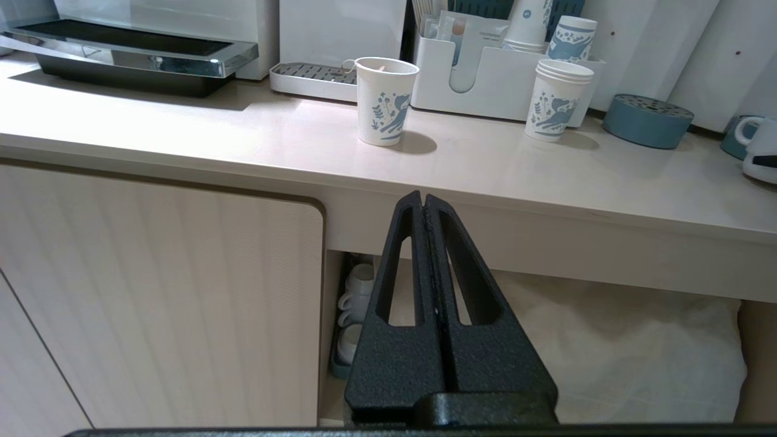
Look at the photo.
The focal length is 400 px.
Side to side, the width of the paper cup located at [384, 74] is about 6.0cm.
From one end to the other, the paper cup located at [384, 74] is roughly 10.8cm.
